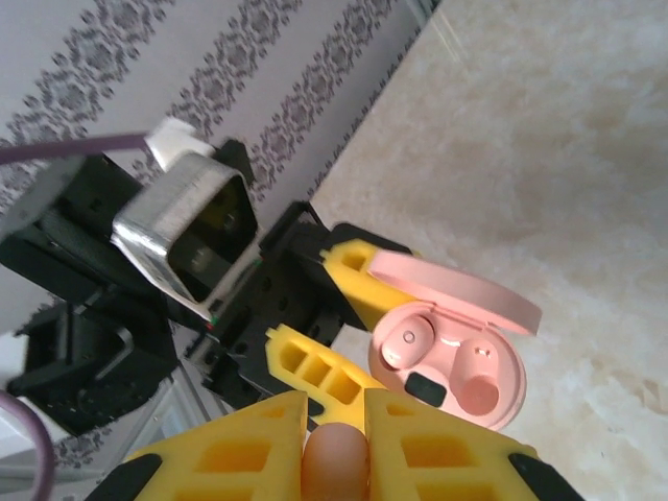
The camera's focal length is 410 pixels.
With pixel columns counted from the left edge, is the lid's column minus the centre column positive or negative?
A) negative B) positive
B)
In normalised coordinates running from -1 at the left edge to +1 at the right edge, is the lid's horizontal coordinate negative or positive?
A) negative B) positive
B)
